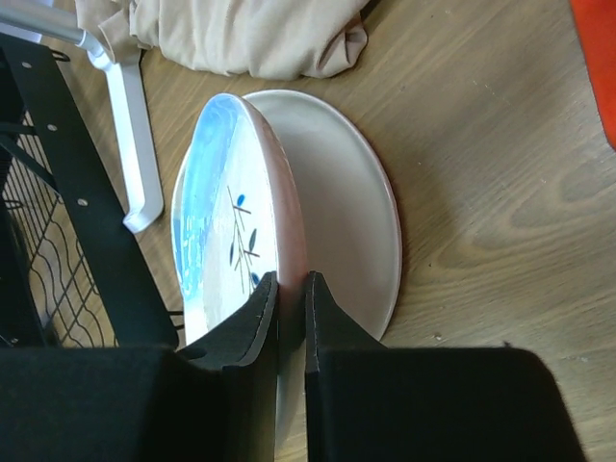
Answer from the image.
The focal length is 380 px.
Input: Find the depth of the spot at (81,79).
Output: About 43.7 centimetres.
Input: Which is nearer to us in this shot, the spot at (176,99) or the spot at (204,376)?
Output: The spot at (204,376).
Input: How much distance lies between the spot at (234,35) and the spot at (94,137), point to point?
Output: About 26.1 centimetres.
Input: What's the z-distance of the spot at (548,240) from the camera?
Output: About 17.1 centimetres.
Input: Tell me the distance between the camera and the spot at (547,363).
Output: About 17.4 centimetres.
